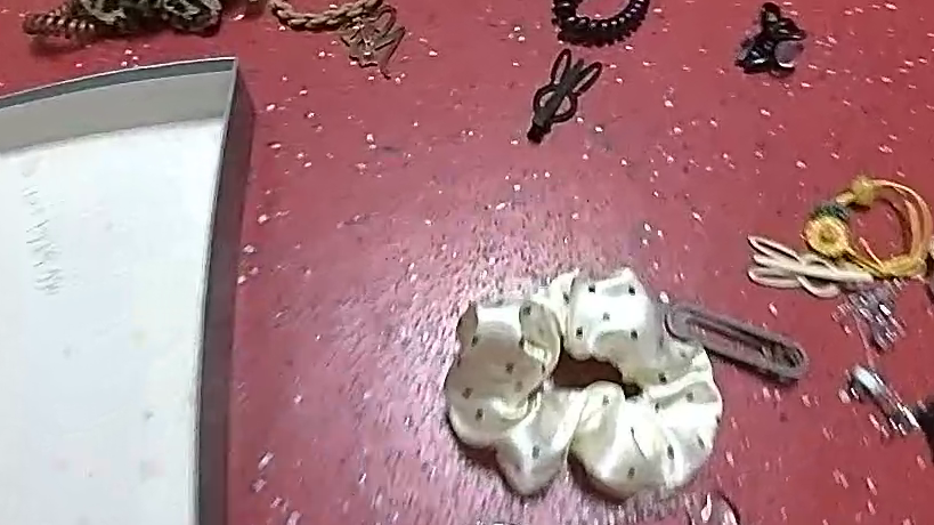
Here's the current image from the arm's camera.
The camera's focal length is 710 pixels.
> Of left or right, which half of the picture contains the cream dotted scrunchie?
right
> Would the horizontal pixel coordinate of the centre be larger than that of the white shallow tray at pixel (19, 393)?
yes
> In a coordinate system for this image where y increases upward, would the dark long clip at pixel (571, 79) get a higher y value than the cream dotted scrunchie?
yes
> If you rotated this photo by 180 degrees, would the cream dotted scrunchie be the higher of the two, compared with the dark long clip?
yes
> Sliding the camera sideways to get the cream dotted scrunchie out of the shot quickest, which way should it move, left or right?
left
